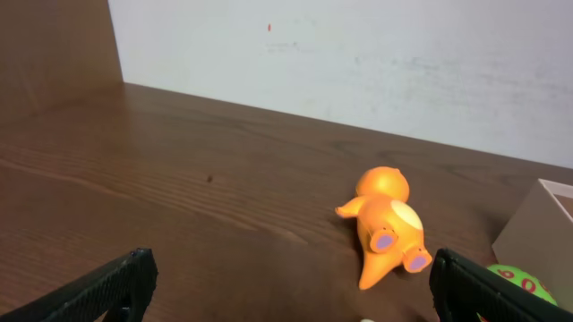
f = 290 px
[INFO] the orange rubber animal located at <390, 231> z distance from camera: 10.2 inches
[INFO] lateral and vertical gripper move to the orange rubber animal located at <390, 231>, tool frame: 3.6 inches right; 3.9 inches down
